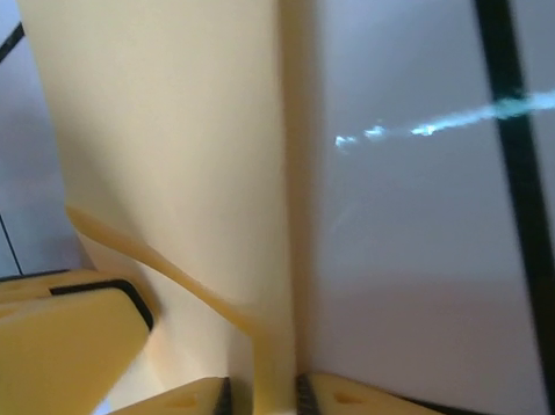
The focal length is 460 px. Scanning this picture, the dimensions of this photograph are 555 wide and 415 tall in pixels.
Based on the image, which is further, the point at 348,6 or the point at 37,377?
the point at 37,377

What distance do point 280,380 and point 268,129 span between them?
0.165 feet

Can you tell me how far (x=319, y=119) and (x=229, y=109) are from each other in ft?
0.06

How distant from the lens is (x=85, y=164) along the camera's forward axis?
0.12 metres

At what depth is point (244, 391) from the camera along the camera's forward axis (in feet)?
0.32

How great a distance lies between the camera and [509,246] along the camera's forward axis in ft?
0.20

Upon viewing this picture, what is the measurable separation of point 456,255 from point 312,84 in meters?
0.03

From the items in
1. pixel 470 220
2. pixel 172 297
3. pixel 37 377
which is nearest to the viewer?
pixel 470 220

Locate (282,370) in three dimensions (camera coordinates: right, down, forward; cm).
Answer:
(0.1, 3.3, 9.1)

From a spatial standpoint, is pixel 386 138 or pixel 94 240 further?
pixel 94 240

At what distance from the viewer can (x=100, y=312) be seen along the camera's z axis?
0.10 m

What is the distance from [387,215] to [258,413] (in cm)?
5.5

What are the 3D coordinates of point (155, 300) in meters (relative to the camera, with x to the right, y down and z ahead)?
(-0.032, 0.024, 0.118)

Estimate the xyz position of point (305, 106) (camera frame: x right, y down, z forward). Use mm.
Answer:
(4, -16, 74)

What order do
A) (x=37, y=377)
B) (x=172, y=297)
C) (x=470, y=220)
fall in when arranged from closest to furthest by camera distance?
1. (x=470, y=220)
2. (x=37, y=377)
3. (x=172, y=297)

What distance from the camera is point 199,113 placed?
8.9cm

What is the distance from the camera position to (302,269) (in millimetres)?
85

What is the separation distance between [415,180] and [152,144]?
6.0 centimetres

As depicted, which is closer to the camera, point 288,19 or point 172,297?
point 288,19

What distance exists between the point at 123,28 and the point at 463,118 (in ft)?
0.24

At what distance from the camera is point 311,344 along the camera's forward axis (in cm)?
8.9

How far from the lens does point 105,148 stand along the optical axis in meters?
0.12

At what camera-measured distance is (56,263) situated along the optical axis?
0.16 meters
